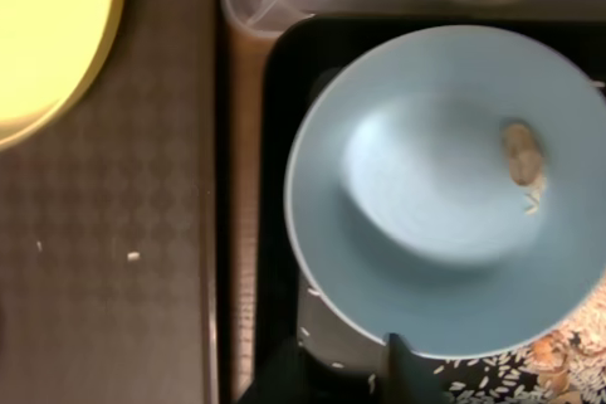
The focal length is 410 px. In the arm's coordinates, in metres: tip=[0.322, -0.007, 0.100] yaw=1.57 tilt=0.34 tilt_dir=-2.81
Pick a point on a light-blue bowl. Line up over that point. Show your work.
Light-blue bowl: pixel (443, 268)
Where the gripper would land: (357, 281)
Error right in the image ≈ 0.040 m
Error up in the image ≈ 0.002 m
Image right, in the arm's axes = (cos(yaw), sin(yaw)) = (cos(1.57), sin(1.57)) = (0.001, 1.000)
Image up, in the arm's axes = (-sin(yaw), cos(yaw)) = (-1.000, 0.001)
Move = error right × image right + error up × image up = 0.040 × (0.001, 1.000) + 0.002 × (-1.000, 0.001) = (-0.002, 0.040) m
Goal = tip + move = (0.322, -0.007) + (-0.002, 0.040) = (0.320, 0.033) m
Length of the move = √((-0.002)² + 0.040²) = 0.040 m
Already lined up (within 0.02 m)? 0.040 ≥ 0.02, so no
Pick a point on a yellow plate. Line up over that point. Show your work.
Yellow plate: pixel (24, 45)
Where the gripper would land: (357, 281)
Error right in the image ≈ -0.169 m
Error up in the image ≈ 0.109 m
Image right, in the arm's axes = (cos(yaw), sin(yaw)) = (cos(1.57), sin(1.57)) = (0.001, 1.000)
Image up, in the arm's axes = (-sin(yaw), cos(yaw)) = (-1.000, 0.001)
Move = error right × image right + error up × image up = -0.169 × (0.001, 1.000) + 0.109 × (-1.000, 0.001) = (-0.109, -0.169) m
Goal = tip + move = (0.322, -0.007) + (-0.109, -0.169) = (0.213, -0.176) m
Length of the move = √((-0.109)² + (-0.169)²) = 0.201 m
Already lined up (within 0.02 m)? 0.201 ≥ 0.02, so no
